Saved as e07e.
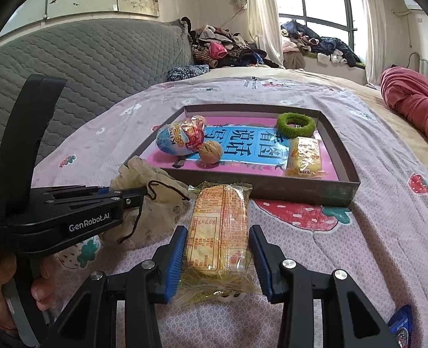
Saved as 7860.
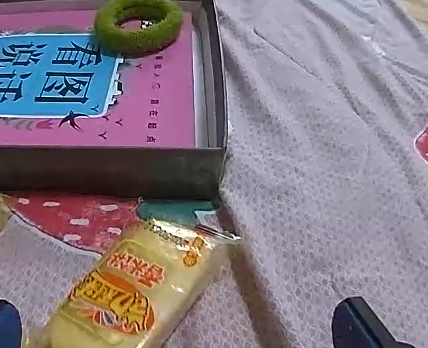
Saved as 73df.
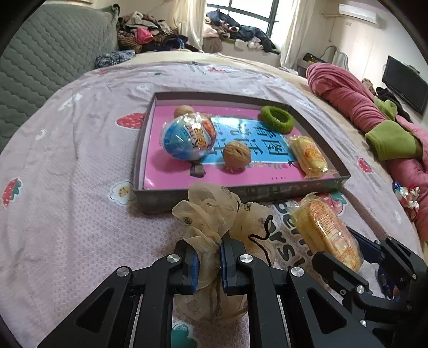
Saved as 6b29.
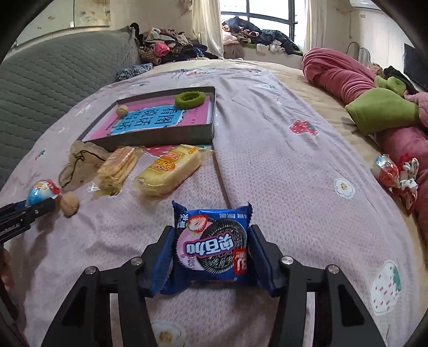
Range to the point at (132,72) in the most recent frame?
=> It's roughly 92.7 centimetres from the lens.
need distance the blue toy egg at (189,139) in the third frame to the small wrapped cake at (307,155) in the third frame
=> I'd say 17.1 centimetres.
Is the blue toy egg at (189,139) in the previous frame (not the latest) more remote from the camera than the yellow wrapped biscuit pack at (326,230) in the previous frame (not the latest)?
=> yep
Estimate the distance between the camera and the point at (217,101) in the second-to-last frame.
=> Maybe 30.3 centimetres.
